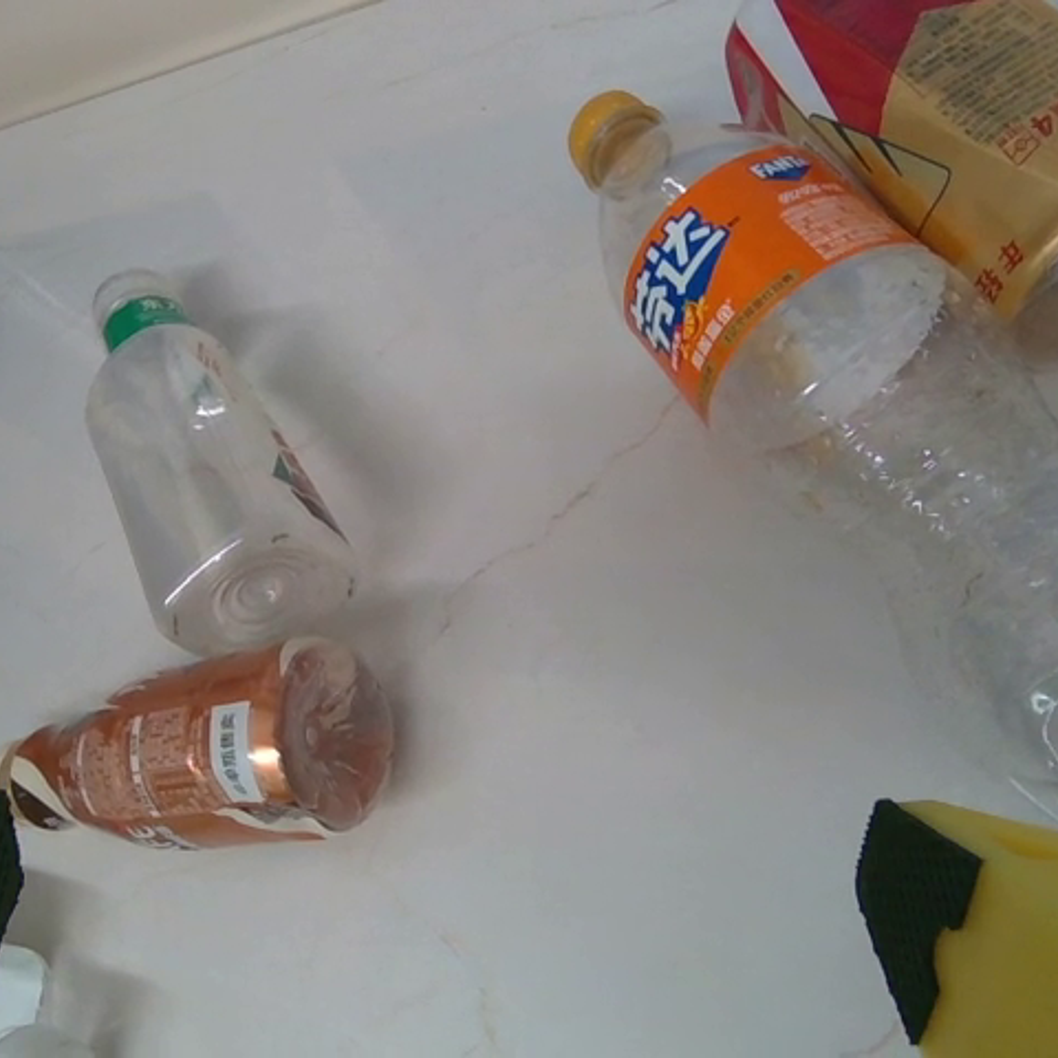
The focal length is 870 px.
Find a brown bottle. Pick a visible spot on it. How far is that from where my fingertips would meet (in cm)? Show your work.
Where the fingertips would meet: pixel (437, 839), depth ~ 9.4 cm
Brown bottle: pixel (265, 743), depth ~ 22.8 cm
Ahead = object depth - fingertip depth = 22.8 - 9.4 = 13.4 cm
Right of the fingertips ~ -4.4 cm
Down from the fingertips ~ 2.3 cm
Total distance = sqrt(ahead**2 + right**2 + down**2) = sqrt(13.4**2 + (-4.4)**2 + 2.3**2) = 14.3 cm
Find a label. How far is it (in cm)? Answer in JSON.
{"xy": [774, 214], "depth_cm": 21.9}
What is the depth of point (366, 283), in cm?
38.3
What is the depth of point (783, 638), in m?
0.243
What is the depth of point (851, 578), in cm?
24.2
